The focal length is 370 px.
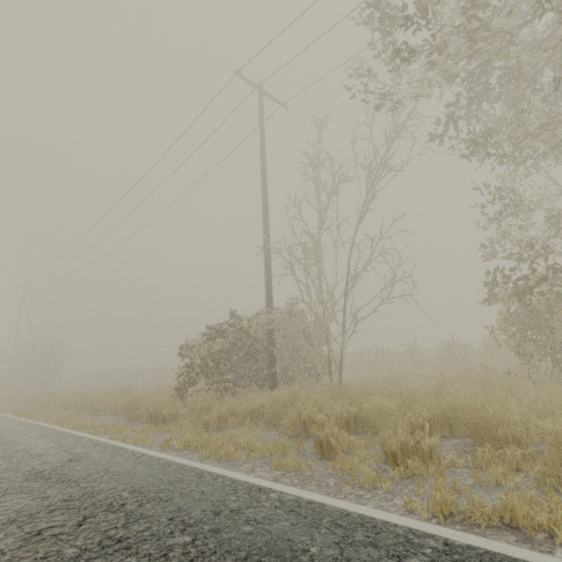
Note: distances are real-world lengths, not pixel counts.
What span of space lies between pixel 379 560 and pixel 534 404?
6224 mm

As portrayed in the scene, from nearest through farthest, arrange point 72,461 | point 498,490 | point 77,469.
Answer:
point 498,490
point 77,469
point 72,461

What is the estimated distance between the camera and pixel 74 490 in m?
3.40

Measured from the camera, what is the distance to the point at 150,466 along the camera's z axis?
4.29m

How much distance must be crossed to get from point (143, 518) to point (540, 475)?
3.47 metres

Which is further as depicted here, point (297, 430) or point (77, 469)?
point (297, 430)

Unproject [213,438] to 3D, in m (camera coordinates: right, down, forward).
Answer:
(-1.08, 2.49, 5.87)

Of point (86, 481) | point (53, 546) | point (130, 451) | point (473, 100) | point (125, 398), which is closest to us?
point (53, 546)

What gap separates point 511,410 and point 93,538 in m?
6.26

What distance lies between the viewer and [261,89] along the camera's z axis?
14.7 meters

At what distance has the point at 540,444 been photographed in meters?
5.15

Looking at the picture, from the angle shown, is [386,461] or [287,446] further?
[287,446]

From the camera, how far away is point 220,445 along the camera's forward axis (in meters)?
5.43

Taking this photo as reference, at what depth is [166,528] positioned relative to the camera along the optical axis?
248cm

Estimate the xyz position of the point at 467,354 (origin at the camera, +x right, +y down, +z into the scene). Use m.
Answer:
(9.43, 3.70, 19.52)

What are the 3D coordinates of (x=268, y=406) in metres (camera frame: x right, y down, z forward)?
(-0.29, 2.63, 7.87)

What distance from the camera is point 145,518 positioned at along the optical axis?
267 centimetres

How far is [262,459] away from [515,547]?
3.36 m

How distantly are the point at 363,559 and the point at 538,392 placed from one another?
25.1 feet

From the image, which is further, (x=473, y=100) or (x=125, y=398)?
(x=125, y=398)

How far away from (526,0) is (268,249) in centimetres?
971

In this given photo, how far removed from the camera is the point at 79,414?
12.6m
